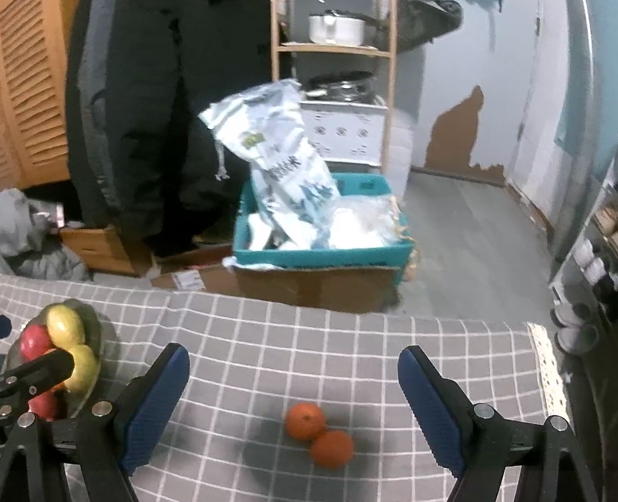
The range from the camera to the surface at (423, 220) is 1266 millimeters.
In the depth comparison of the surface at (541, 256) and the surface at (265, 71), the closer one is the surface at (265, 71).
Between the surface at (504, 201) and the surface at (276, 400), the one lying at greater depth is the surface at (504, 201).
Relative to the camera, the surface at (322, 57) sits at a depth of 840 millimeters.
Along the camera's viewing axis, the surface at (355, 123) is 692 millimeters out.
